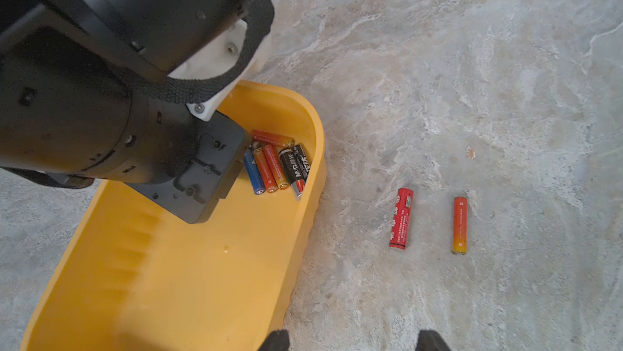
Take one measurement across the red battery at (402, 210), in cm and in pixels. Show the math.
Actual span ≈ 4.7 cm
Opposite edges: (397, 247), (406, 188)
Apparent span = √((406 - 397)² + (247 - 188)²) = 60 px
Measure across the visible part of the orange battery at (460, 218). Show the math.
Actual span ≈ 4.3 cm
Opposite edges: (459, 253), (461, 197)
Apparent span = √((461 - 459)² + (253 - 197)²) = 56 px
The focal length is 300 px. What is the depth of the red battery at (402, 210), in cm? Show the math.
Depth = focal length × actual span / apparent span = 300 × 4.7 / 60 = 23.5 cm
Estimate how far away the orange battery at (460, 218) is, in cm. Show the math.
Depth = focal length × actual span / apparent span = 300 × 4.3 / 56 = 23.0 cm
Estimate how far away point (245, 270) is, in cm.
26.1
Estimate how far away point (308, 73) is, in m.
0.326
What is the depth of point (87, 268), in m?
0.230
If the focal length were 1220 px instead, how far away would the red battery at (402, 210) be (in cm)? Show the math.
Depth = focal length × actual span / apparent span = 1220 × 4.7 / 60 = 95.6 cm
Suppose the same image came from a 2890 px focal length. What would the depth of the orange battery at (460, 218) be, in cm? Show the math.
Depth = focal length × actual span / apparent span = 2890 × 4.3 / 56 = 221.9 cm
